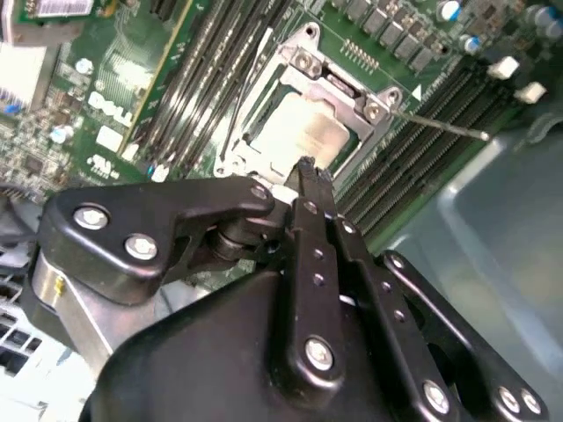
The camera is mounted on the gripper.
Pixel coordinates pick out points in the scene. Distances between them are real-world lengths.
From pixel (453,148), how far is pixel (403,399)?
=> Around 17.3 cm, point to point.
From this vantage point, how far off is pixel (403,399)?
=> Approximately 6.5 cm.
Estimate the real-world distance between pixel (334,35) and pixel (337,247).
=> Looks like 11.9 cm.
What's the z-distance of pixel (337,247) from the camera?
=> I'd say 11.3 cm.
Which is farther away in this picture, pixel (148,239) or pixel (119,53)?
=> Looks like pixel (119,53).
